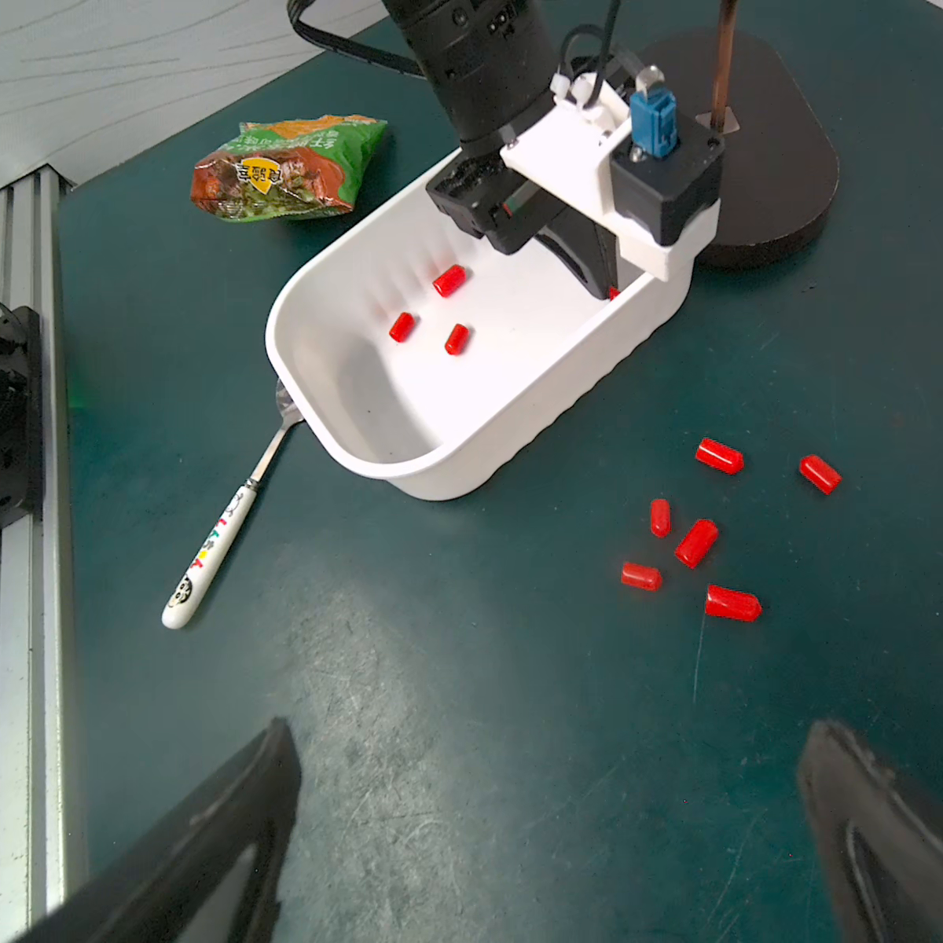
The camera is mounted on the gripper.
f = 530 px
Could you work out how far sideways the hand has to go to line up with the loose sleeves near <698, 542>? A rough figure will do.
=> Maybe 8 cm right.
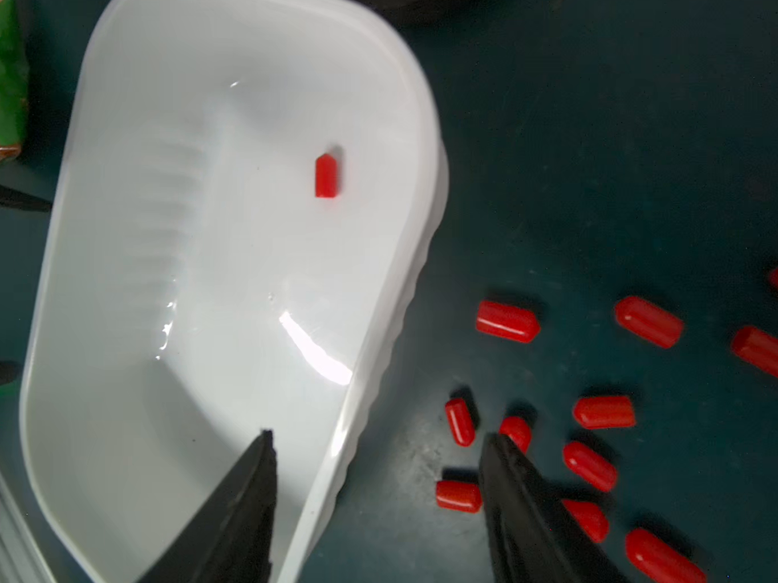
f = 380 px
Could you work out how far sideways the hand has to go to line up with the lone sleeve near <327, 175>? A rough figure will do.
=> Maybe 2 cm left.
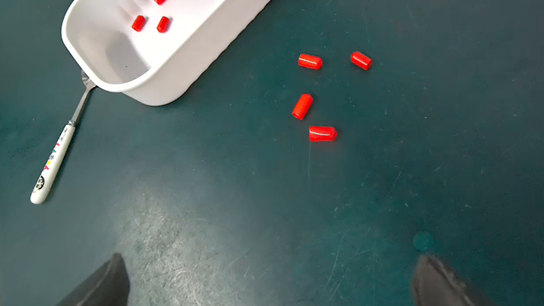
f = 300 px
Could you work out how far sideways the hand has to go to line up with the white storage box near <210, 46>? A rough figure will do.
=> Maybe 6 cm left.
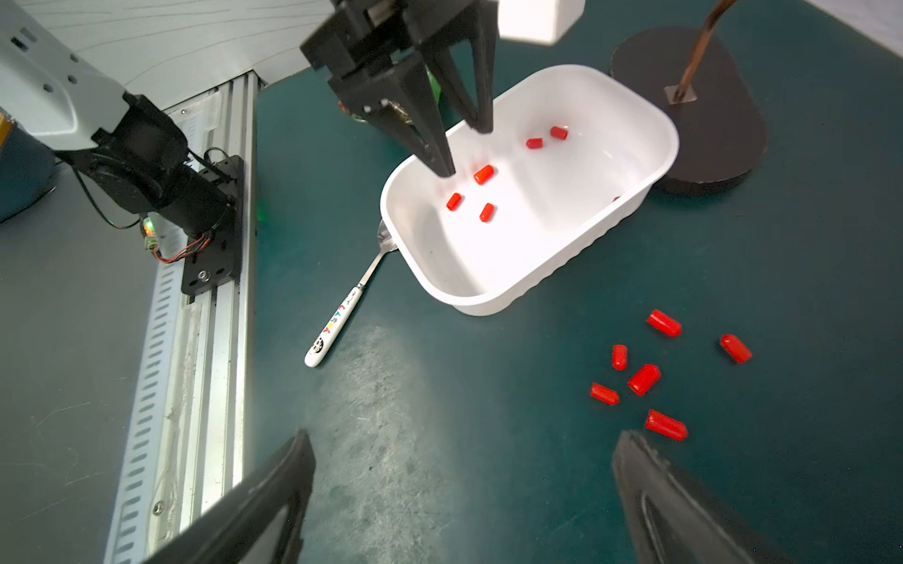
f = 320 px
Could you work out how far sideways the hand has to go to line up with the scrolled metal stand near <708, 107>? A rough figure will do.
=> Maybe 26 cm right.
